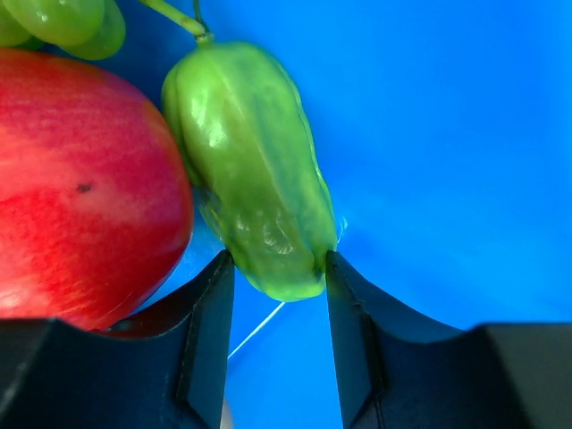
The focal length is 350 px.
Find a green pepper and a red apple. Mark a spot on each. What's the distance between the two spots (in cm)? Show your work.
Green pepper: pixel (233, 111), depth ~ 11.0 cm
Red apple: pixel (58, 232), depth ~ 7.7 cm
Difference in the image plane ~ 5.0 cm
Depth difference = 11.0 - 7.7 = 3.3 cm
Straight-line distance = sqrt(difference in the image plane**2 + depth difference**2) = sqrt(5.0**2 + 3.3**2) = 6.0 cm
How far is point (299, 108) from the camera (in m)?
0.125
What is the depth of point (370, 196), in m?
0.151
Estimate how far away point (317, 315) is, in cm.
19.6
